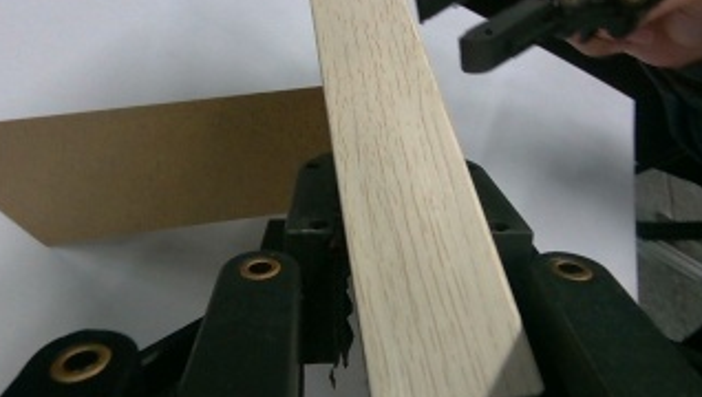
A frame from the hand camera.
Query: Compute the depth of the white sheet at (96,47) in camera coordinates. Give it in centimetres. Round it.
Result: 31 cm
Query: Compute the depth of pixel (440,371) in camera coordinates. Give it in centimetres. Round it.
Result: 6 cm
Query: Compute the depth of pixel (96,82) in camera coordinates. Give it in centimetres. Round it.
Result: 29 cm
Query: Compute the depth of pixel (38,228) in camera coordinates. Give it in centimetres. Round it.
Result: 22 cm
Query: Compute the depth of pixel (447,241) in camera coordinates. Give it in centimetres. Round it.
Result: 7 cm
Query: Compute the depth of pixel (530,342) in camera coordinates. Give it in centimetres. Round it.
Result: 7 cm
